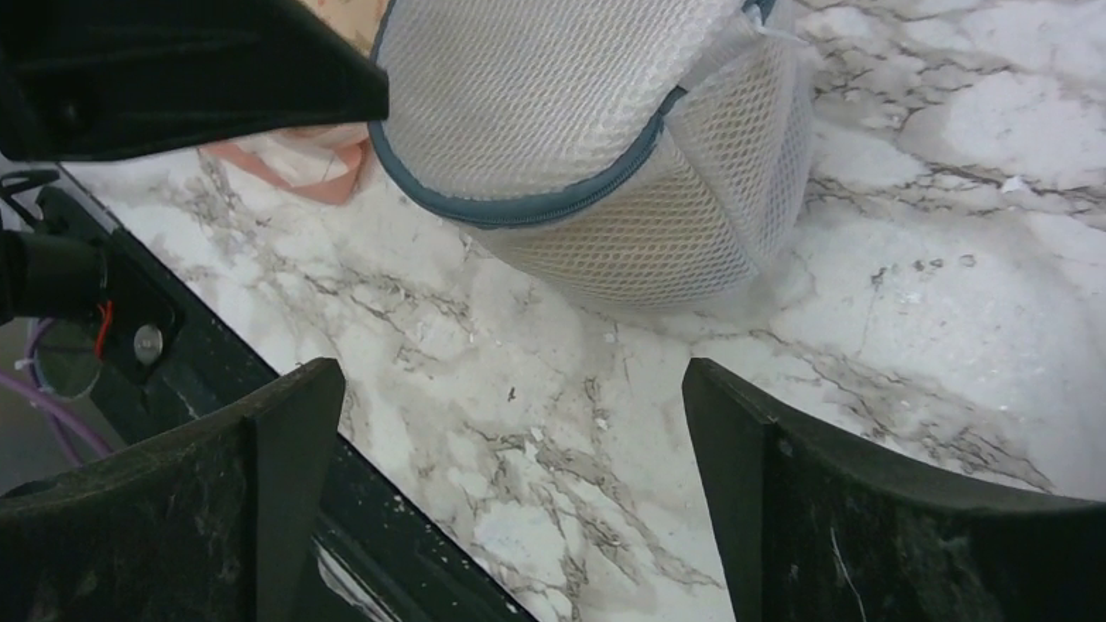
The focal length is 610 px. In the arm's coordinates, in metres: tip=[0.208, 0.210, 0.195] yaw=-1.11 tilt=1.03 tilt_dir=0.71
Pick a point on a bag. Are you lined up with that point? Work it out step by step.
Bag: pixel (596, 127)
Spot straight below the gripper: (656, 361)
Offset right in the image ≈ 0.016 m, after correcting for the viewing angle (in raw pixels, the point is left of the landing spot)
Offset up in the image ≈ 0.068 m
Image right, in the arm's axes = (cos(yaw), sin(yaw)) = (cos(-1.11), sin(-1.11)) = (0.445, -0.896)
Image up, in the arm's axes = (-sin(yaw), cos(yaw)) = (0.896, 0.445)
Move = offset right × image right + offset up × image up = 0.016 × (0.445, -0.896) + 0.068 × (0.896, 0.445) = (0.068, 0.016) m
Target = tip + move = (0.208, 0.210) + (0.068, 0.016) = (0.276, 0.226) m
Distance to move = √(0.068² + 0.016²) = 0.070 m
Lined up (within 0.02 m)? 0.070 ≥ 0.02, so no
